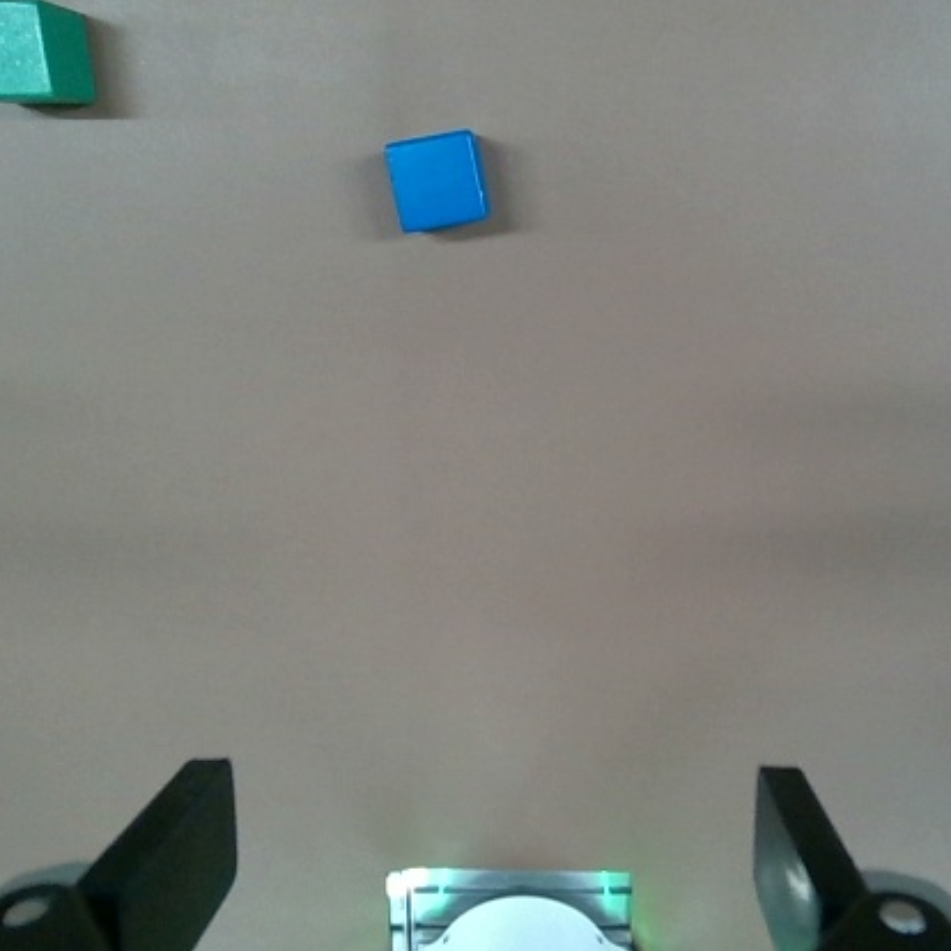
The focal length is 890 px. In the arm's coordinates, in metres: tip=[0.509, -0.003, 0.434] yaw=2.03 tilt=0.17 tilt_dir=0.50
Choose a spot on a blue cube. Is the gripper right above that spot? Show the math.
Blue cube: at (437, 182)
Spot straight below the gripper: (535, 366)
Gap right in the picture ≈ -0.052 m
Gap up in the picture ≈ 0.115 m
Picture right, in the arm's axes = (cos(yaw), sin(yaw)) = (cos(2.03), sin(2.03)) = (-0.443, 0.896)
Picture up, in the arm's axes = (-sin(yaw), cos(yaw)) = (-0.896, -0.443)
Move = gap right * picture right + gap up * picture up = -0.052 * (-0.443, 0.896) + 0.115 * (-0.896, -0.443) = (-0.080, -0.098) m
Goal = tip + move = (0.509, -0.003) + (-0.080, -0.098) = (0.429, -0.101) m
Length of the move = sqrt((-0.080)^2 + (-0.098)^2) = 0.127 m
Lined up (within 0.02 m)? 0.127 >= 0.02, so no
